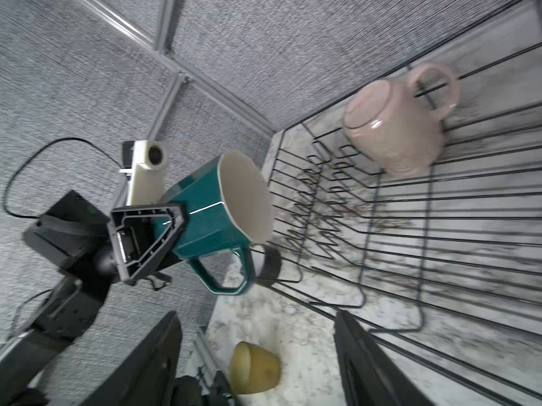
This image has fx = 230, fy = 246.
To widen the gap between the dark teal mug at (x=223, y=193) and the tall pale pink mug at (x=392, y=129) by moving only the dark teal mug at (x=223, y=193), should it be shoved right or left in the image?
A: left
B: right
A
Should a person facing the camera turn left to look at the dish rack at (x=462, y=246)?
A: yes
B: no
A
In a depth visualization where nearer surfaces are drawn brighter, which would appear brighter, the tall pale pink mug at (x=392, y=129) or the dark teal mug at (x=223, y=193)?
A: the tall pale pink mug
B: the dark teal mug
B
Suppose both were swapped for identical balls at the same spots. Which ball would appear larger, the tall pale pink mug at (x=392, y=129) or the dark teal mug at (x=223, y=193)?
A: the dark teal mug
B: the tall pale pink mug
A
To guard the dark teal mug at (x=223, y=193) against a sideways collision with the tall pale pink mug at (x=392, y=129), on which side of the dark teal mug at (x=223, y=193) should a bumper go, left or right?
A: right
B: left
A
